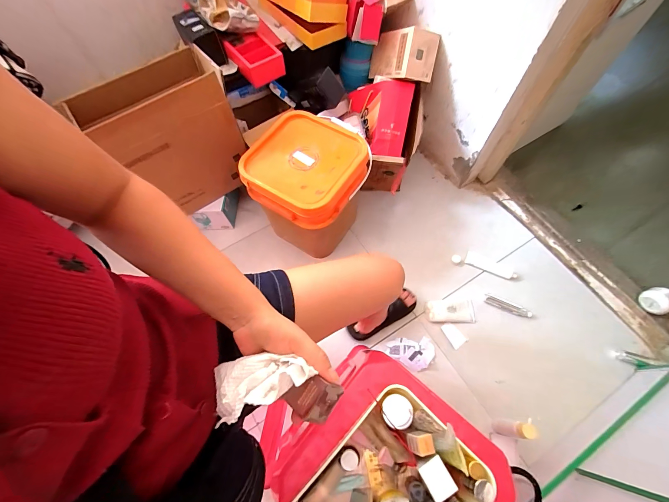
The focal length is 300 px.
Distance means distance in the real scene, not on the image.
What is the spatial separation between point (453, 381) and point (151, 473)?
2.862 ft

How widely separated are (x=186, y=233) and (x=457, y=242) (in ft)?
3.253

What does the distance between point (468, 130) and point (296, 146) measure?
0.611m

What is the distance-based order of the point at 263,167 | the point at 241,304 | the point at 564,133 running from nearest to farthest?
the point at 241,304 → the point at 263,167 → the point at 564,133

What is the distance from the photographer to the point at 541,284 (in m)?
1.034

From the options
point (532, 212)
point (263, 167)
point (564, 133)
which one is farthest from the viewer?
point (564, 133)

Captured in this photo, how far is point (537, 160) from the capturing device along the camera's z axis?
1.385 meters

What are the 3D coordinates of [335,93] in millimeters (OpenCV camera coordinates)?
(2, -502, 951)

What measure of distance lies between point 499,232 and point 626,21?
0.798 m

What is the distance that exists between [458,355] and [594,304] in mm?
509

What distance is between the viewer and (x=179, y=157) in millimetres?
998

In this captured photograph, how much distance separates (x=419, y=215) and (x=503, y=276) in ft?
1.202

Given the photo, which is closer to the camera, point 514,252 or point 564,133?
point 514,252

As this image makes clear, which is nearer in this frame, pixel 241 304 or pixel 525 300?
pixel 241 304

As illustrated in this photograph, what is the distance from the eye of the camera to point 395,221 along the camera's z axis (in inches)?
44.91

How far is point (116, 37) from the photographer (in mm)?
1174

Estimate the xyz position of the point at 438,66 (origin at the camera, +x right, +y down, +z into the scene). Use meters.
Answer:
(0.353, -0.628, 1.015)

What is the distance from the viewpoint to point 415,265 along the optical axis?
1062mm

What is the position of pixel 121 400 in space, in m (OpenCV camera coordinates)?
(-0.167, 0.117, 0.234)

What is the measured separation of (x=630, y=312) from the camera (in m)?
1.017

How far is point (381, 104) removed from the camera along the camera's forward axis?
1.032 m

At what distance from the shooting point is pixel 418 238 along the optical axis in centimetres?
111.4

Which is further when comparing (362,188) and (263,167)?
(362,188)
